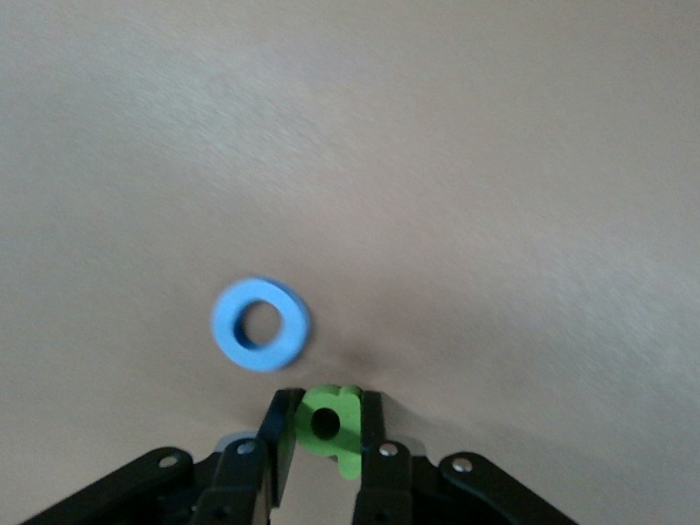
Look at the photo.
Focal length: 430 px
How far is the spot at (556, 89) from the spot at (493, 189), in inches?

1.5 inches

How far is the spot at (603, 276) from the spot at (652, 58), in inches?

2.9 inches

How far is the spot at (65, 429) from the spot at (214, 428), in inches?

2.4 inches

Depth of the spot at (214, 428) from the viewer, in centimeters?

16.3 centimeters

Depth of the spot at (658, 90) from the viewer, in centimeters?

14.0 centimeters

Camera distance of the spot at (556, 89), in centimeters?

14.3 centimeters

